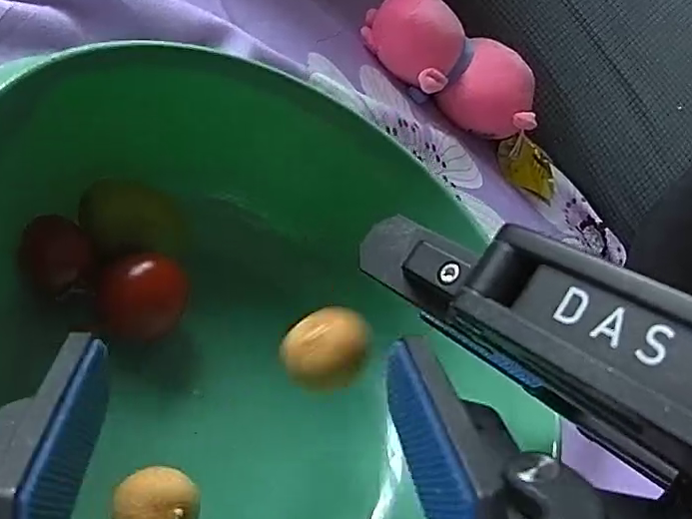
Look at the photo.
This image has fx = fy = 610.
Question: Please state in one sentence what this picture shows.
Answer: The picture shows an open gripper with blue-lined fingers over a green container that holds several small, rounded, fruit-like items.

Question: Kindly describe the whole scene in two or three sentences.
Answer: A green, round-rimmed container rests on a purple cloth with a floral pattern and holds red, yellow-green and yellow-brown rounded items resembling fruit. A dark gripper with ridged blue finger pads and the white letters "DAS" on its body reaches into view. A pink plush toy lies on the cloth outside the container, beside a dark grey textured surface.

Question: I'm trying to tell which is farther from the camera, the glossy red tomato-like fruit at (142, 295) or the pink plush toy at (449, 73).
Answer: pink plush toy

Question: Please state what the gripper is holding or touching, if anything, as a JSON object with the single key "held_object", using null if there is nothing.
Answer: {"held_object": null}

